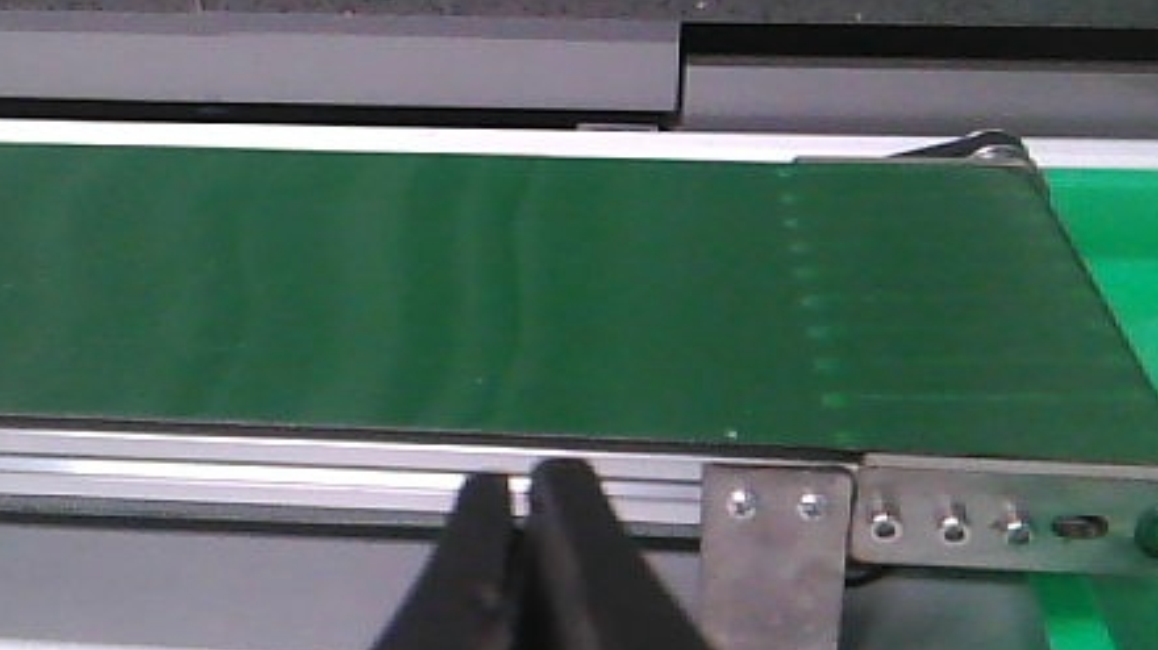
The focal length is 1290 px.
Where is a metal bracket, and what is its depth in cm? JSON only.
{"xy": [775, 572], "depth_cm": 30.3}
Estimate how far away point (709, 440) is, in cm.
29.7
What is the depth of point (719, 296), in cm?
35.1
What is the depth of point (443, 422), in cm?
30.4
